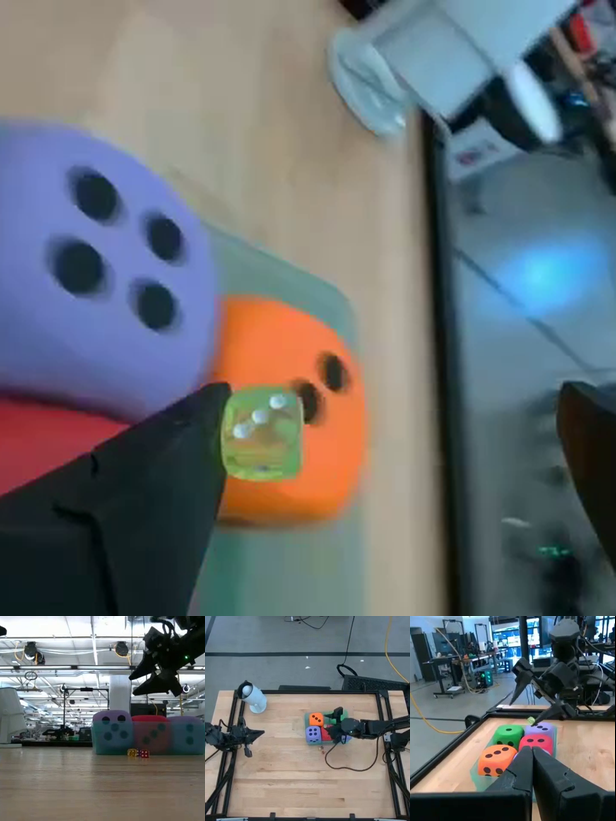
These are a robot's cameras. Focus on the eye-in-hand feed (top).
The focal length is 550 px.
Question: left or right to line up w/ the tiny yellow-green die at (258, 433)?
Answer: Left.

